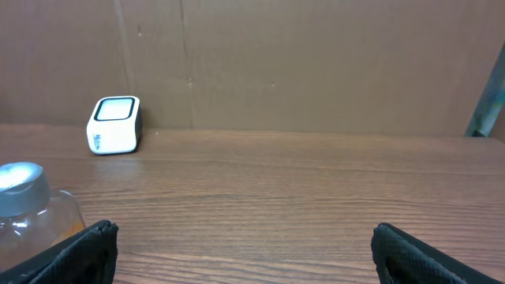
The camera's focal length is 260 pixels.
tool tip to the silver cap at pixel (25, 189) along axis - 2.5 inches
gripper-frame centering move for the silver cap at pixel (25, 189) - left by 5.8 inches, down by 1.0 inches
